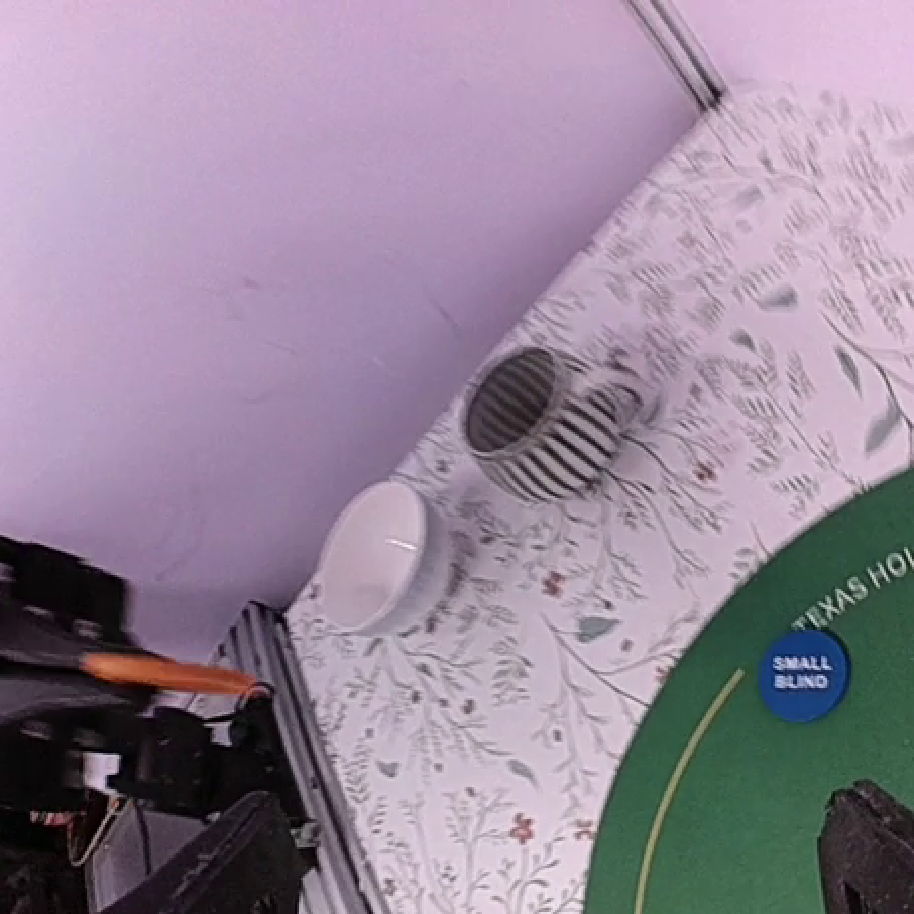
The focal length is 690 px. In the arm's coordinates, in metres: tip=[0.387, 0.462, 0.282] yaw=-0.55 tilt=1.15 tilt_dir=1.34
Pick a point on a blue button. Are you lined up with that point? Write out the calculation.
Blue button: at (804, 670)
Spot straight below the gripper: (878, 844)
Offset right in the picture ≈ -0.022 m
Offset up in the picture ≈ 0.095 m
Picture right, in the arm's axes = (cos(yaw), sin(yaw)) = (cos(-0.55), sin(-0.55)) = (0.853, -0.523)
Picture up, in the arm's axes = (-sin(yaw), cos(yaw)) = (0.523, 0.853)
Move = offset right * picture right + offset up * picture up = -0.022 * (0.853, -0.523) + 0.095 * (0.523, 0.853) = (0.031, 0.093) m
New position = tip + move = (0.387, 0.462) + (0.031, 0.093) = (0.418, 0.555) m
Length of the move = sqrt(0.031^2 + 0.093^2) = 0.098 m
Lined up (within 0.02 m)? 0.098 >= 0.02, so no
